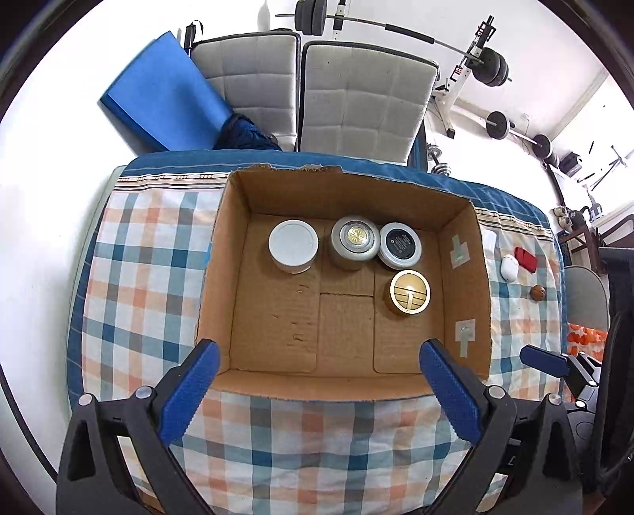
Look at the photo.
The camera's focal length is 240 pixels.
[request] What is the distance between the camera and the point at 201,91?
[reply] 55.6 cm
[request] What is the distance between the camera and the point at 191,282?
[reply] 34.1 cm
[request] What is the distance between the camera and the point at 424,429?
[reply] 29.9 cm
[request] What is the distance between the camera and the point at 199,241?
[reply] 35.9 cm
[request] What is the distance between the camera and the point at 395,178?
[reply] 41.3 cm
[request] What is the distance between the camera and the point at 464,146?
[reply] 149.3 cm
